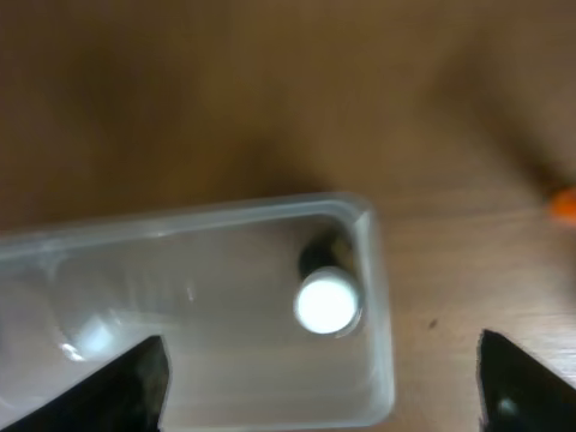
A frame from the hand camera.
Q: In the approach direction, what's the distance between the fingertips and the white cap at [327, 305]? I need it in millimeters. Reply in plain English.
A: 91 mm.
Q: What's the sideways correction so the jaws line up with the white cap at [327, 305]? I need it in millimeters. Reply in plain English.
A: Around 9 mm right.
